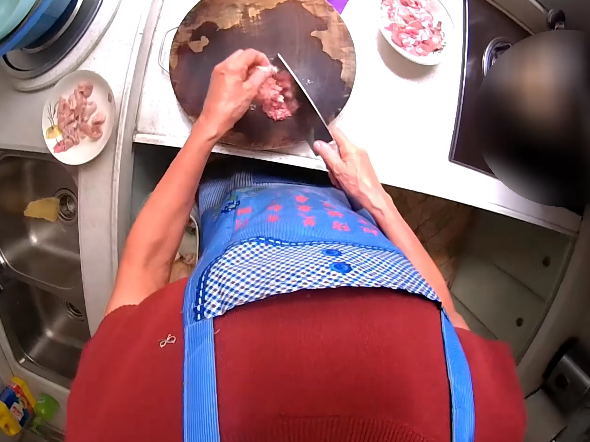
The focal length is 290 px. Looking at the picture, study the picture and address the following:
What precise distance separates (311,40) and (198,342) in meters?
0.48

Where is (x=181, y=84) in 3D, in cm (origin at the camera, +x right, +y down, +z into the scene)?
(-18.9, -23.2, 43.0)

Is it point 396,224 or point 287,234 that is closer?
point 287,234

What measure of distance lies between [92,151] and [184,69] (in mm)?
220

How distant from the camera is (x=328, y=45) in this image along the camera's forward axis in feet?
1.45

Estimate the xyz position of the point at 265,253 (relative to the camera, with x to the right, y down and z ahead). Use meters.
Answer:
(-0.025, 0.028, 0.253)

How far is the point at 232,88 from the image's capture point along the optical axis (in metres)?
0.31

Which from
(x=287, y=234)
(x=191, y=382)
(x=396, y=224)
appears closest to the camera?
(x=191, y=382)

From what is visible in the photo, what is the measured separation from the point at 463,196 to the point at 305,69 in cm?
44.3

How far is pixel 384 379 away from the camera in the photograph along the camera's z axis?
0.532 ft

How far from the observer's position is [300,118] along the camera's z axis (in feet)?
1.55

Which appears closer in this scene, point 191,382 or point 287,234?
point 191,382

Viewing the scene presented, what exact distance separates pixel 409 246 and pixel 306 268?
0.22 metres

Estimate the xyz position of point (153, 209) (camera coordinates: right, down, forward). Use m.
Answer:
(-0.167, -0.014, 0.316)

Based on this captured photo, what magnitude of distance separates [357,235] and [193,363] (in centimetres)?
21.1

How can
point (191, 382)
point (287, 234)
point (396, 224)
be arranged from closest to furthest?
point (191, 382)
point (287, 234)
point (396, 224)

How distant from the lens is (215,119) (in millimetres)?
311

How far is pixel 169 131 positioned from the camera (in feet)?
1.60

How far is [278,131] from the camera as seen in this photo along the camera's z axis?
48.3 centimetres

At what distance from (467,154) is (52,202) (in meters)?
1.06

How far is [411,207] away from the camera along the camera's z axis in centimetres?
130.4

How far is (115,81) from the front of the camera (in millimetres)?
405
